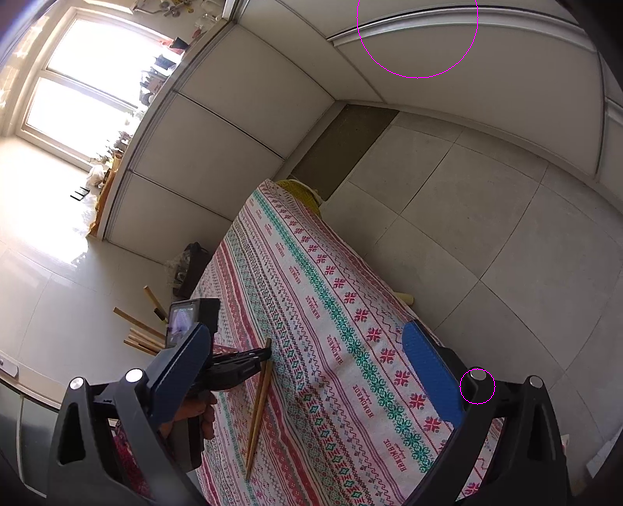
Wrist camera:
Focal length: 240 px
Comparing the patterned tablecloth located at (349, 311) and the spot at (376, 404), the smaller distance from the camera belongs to the spot at (376, 404).
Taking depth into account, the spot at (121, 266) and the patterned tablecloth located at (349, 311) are 44.2 inches apart.
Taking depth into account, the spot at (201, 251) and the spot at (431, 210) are 36.9 inches apart.
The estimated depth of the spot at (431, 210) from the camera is 22.2 inches.
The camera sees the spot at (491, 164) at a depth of 17.8 inches.
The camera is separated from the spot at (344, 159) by 35.4 inches.
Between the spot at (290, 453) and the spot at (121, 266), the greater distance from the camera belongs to the spot at (121, 266).
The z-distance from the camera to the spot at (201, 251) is 40.4 inches.
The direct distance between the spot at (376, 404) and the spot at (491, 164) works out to 24.5 inches.
